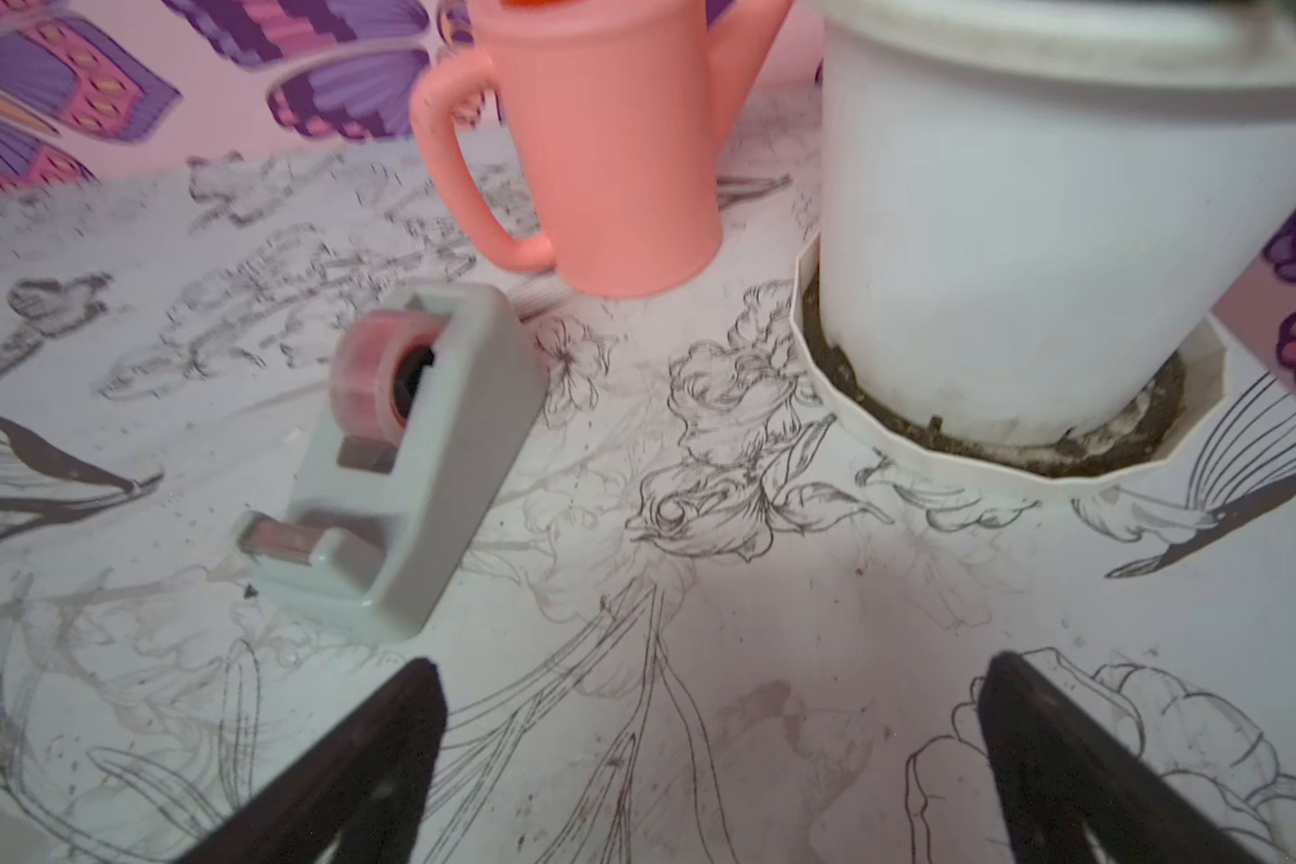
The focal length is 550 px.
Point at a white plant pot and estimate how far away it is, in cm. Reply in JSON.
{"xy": [1033, 221], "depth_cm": 13.5}
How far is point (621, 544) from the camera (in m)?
0.196
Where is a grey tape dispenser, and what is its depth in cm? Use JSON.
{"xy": [399, 475], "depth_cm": 18.0}
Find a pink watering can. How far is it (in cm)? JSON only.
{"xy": [610, 137], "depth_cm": 22.4}
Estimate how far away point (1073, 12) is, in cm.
9.9
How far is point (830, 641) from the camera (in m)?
0.172
